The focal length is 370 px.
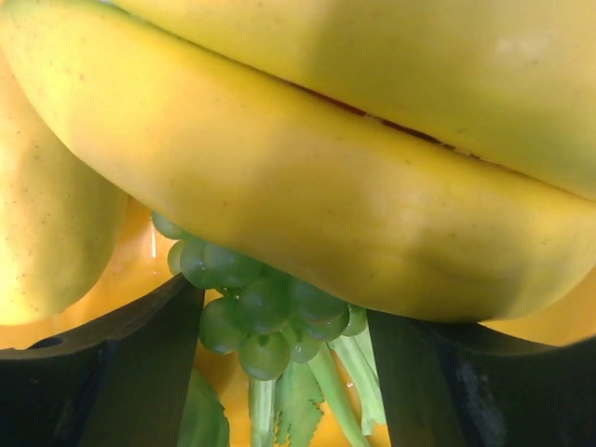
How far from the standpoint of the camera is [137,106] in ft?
0.230

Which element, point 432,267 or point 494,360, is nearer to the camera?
point 494,360

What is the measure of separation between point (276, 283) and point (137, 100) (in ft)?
0.209

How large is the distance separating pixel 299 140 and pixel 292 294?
0.056 m

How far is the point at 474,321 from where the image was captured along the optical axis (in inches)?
3.35

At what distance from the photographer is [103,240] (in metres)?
0.134

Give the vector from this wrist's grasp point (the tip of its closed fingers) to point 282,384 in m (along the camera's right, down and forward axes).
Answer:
(-0.003, 0.060, 0.033)

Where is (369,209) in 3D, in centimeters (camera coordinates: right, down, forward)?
(1.3, -0.3, 7.1)

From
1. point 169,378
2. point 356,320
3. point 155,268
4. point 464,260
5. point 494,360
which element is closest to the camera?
point 494,360

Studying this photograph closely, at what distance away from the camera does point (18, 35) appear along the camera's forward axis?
0.074 m

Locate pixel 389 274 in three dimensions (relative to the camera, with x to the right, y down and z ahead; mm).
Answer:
(19, 10, 76)

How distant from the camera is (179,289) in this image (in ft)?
0.385

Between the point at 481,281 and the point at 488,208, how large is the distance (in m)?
0.016

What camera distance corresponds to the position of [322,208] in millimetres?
71

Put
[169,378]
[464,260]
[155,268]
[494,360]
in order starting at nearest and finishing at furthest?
[494,360] → [464,260] → [169,378] → [155,268]

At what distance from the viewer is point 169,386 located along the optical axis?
0.343 ft

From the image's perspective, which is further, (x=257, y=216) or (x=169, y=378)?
(x=169, y=378)

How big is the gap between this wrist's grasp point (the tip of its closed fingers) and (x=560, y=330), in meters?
0.128

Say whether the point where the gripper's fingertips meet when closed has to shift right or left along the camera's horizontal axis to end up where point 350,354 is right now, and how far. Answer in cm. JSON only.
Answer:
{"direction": "right", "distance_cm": 3.0}

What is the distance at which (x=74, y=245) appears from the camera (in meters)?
0.126

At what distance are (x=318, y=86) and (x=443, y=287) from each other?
4.8 centimetres

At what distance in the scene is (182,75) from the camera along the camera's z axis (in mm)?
68

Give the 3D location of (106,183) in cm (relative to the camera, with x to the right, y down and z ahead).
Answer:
(-6.8, -1.5, 12.7)

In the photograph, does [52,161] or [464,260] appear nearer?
[464,260]

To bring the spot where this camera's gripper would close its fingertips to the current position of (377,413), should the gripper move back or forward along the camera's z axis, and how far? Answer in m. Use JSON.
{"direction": "forward", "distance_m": 0.038}

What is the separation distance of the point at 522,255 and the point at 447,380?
0.093 feet

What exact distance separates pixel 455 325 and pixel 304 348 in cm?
6.3
